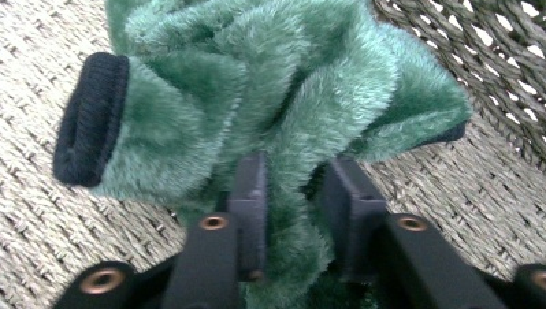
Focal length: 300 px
Out of the basket at 25,198 and the fleecy green garment at 279,96, the one further from the camera is the basket.
From the lens, the spot at 149,259 is about 15 centimetres away.
The z-distance from the camera to the dark ribbed cuff at 91,119 is 9 centimetres.
Seen from the camera, the spot at 361,70 lies at a depth of 9 centimetres.
By my estimate, the spot at 88,99 is 9 centimetres from the camera.
Along the camera's viewing axis, the spot at 346,201 is 8 centimetres out.
From where the picture was taken, the spot at 230,123 is about 11 centimetres away.
